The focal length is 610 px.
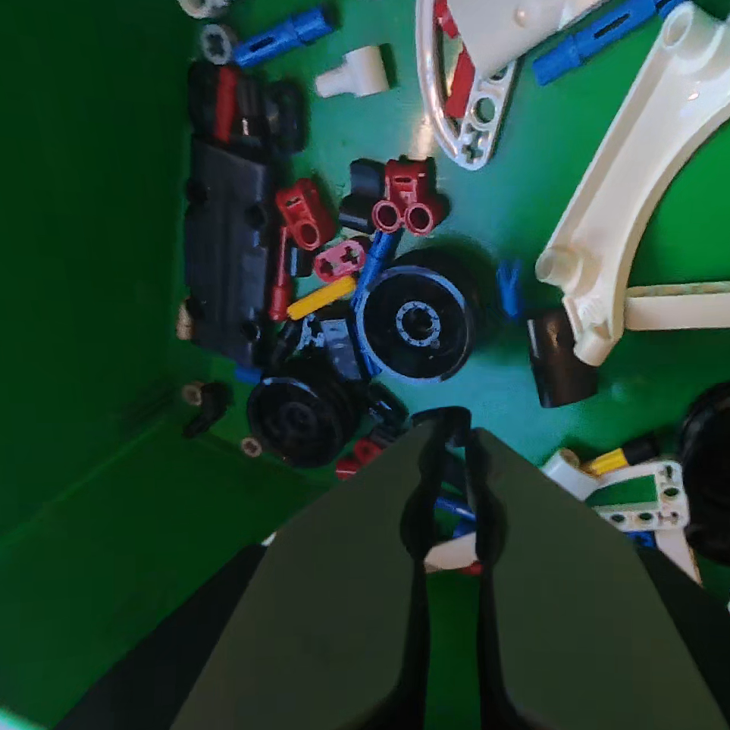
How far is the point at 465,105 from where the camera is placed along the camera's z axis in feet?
0.467

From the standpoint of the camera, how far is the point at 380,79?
14.7 cm

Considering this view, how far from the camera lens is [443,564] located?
0.195 m

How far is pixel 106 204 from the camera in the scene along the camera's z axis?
16.4cm

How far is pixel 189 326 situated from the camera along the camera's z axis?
0.197 metres

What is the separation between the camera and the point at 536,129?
14.2cm

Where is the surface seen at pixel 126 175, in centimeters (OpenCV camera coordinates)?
(-5.3, -4.1, 16.5)

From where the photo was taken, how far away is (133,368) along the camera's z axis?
0.200 m

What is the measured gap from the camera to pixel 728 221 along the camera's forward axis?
5.19 inches

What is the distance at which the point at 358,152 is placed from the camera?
162mm
